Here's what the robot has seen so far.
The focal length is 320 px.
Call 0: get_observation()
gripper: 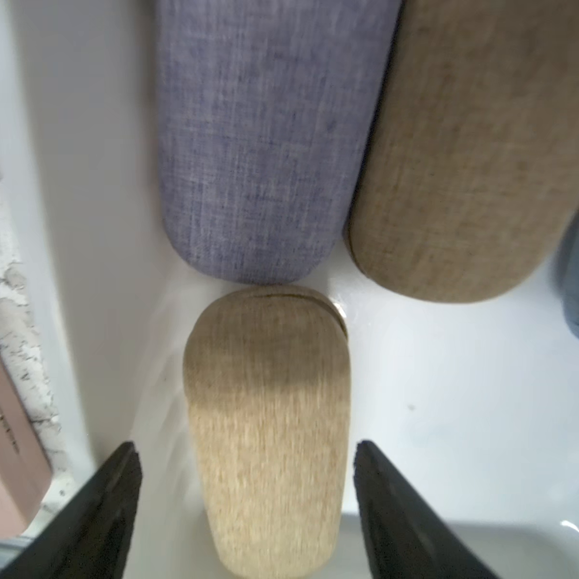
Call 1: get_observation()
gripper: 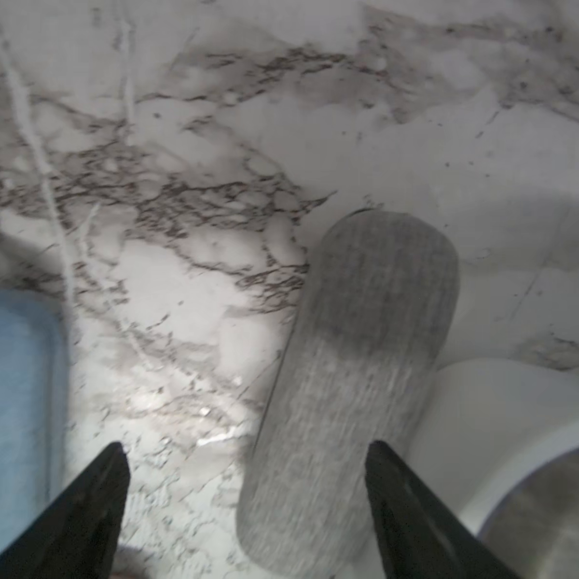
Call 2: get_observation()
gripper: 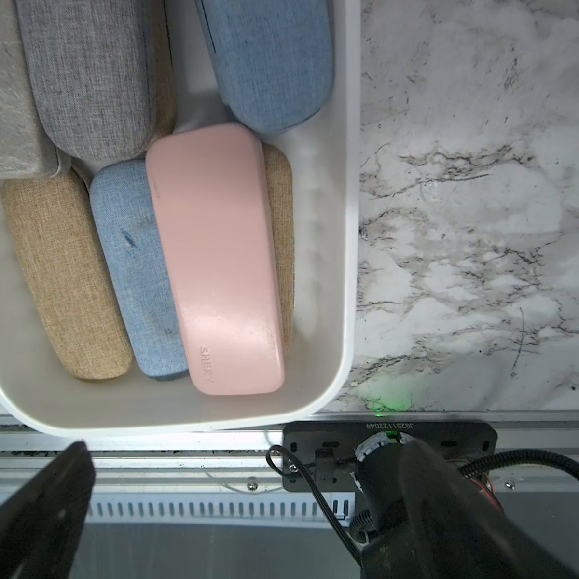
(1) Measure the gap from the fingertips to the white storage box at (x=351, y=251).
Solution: 0.137 meters, roughly.
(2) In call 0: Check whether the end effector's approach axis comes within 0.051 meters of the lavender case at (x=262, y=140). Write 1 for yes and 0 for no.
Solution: 0
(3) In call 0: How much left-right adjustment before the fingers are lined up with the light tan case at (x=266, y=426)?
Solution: Probably 0.006 meters to the right.
